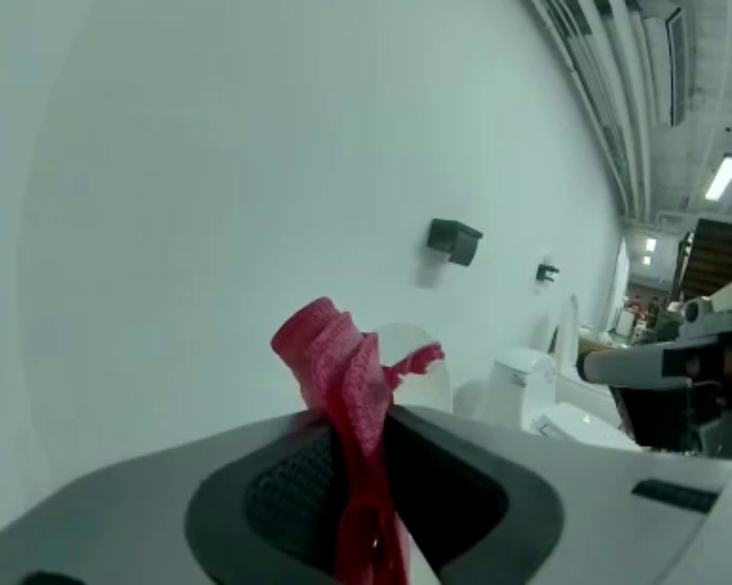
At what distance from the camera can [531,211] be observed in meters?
1.35

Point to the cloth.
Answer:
[356,483]

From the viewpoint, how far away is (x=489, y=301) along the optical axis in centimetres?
127.2

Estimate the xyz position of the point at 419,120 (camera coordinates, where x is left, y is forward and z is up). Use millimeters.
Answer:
(-161, 769, 517)

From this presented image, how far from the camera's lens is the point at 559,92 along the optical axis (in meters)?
1.35

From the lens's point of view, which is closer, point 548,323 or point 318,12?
point 318,12

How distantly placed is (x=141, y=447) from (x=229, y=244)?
1.713ft

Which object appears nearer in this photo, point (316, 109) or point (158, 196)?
point (158, 196)

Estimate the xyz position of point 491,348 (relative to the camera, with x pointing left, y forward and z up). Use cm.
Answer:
(-64.3, 140.7, -29.5)

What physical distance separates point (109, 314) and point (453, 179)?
1.02m

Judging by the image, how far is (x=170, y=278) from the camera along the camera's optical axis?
507mm

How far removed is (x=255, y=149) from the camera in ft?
1.76

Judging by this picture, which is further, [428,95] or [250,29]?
[428,95]

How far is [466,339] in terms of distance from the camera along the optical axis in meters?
1.23

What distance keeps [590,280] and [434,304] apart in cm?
268.4

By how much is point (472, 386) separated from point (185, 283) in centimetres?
133.7

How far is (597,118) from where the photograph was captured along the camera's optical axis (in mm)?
1746

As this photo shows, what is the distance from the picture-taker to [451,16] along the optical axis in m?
0.73
